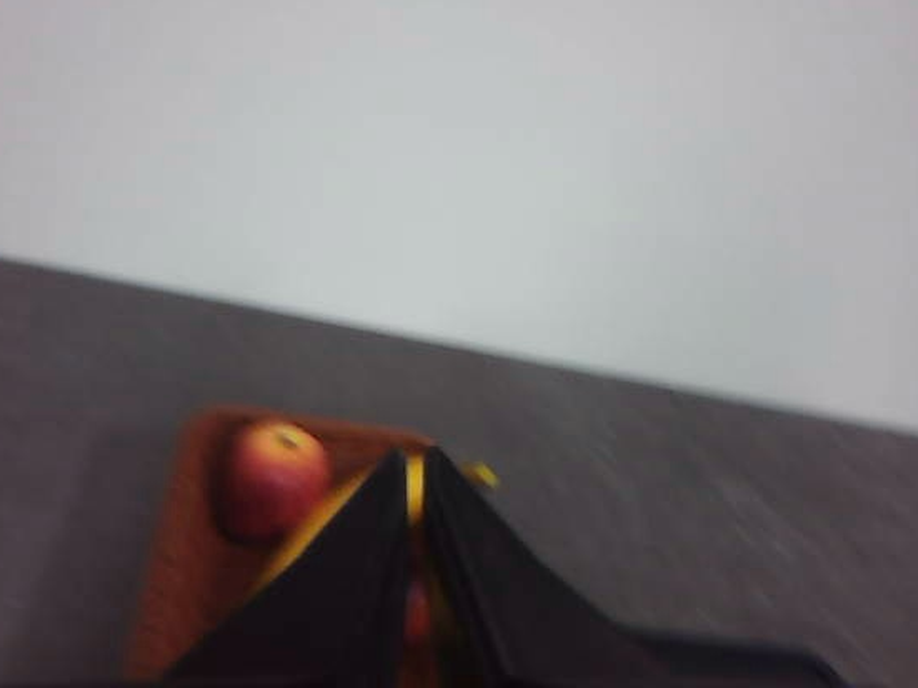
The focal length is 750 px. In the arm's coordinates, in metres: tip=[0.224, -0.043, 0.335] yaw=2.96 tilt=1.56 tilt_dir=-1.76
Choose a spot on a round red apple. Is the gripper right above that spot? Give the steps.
Round red apple: pixel (270, 477)
Going straight down, the gripper lands: below the image
Offset right in the image ≈ -0.031 m
Offset up in the image ≈ 0.297 m
Image right, in the arm's axes = (cos(yaw), sin(yaw)) = (cos(2.96), sin(2.96)) = (-0.984, 0.181)
Image up, in the arm's axes = (-sin(yaw), cos(yaw)) = (-0.181, -0.984)
Move = offset right × image right + offset up × image up = -0.031 × (-0.984, 0.181) + 0.297 × (-0.181, -0.984) = (-0.023, -0.298) m
New position = tip + move = (0.224, -0.043) + (-0.023, -0.298) = (0.201, -0.341) m
Distance to move = √((-0.023)² + (-0.298)²) = 0.299 m
Lined up (within 0.02 m)? 0.299 ≥ 0.02, so no
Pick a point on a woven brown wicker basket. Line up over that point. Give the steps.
Woven brown wicker basket: pixel (177, 553)
Going straight down, the gripper lands: below the image
Offset right in the image ≈ -0.068 m
Offset up in the image ≈ 0.238 m
Image right, in the arm's axes = (cos(yaw), sin(yaw)) = (cos(2.96), sin(2.96)) = (-0.984, 0.181)
Image up, in the arm's axes = (-sin(yaw), cos(yaw)) = (-0.181, -0.984)
Move = offset right × image right + offset up × image up = -0.068 × (-0.984, 0.181) + 0.238 × (-0.181, -0.984) = (0.024, -0.246) m
New position = tip + move = (0.224, -0.043) + (0.024, -0.246) = (0.248, -0.289) m
Distance to move = √(0.024² + (-0.246)²) = 0.247 m
Lined up before the move (within 0.02 m)? 0.247 ≥ 0.02, so no
